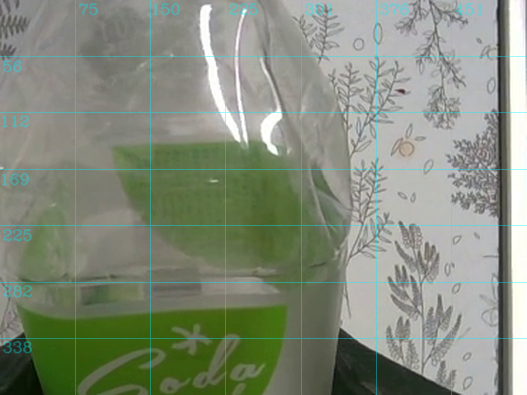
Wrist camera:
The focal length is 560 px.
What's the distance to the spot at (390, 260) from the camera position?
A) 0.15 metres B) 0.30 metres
B

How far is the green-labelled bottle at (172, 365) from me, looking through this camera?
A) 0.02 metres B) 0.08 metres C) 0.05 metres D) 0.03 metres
B

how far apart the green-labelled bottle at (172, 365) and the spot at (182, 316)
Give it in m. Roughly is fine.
0.01 metres.

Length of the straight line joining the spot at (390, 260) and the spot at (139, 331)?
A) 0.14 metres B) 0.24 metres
B

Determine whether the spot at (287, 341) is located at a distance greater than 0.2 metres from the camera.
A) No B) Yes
A

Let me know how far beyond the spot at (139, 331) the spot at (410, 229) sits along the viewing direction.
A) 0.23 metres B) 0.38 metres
A

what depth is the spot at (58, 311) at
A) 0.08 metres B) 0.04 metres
A

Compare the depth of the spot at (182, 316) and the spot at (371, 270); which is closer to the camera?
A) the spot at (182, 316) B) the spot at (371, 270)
A

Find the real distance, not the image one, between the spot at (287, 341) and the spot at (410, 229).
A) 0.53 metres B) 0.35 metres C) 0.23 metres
C

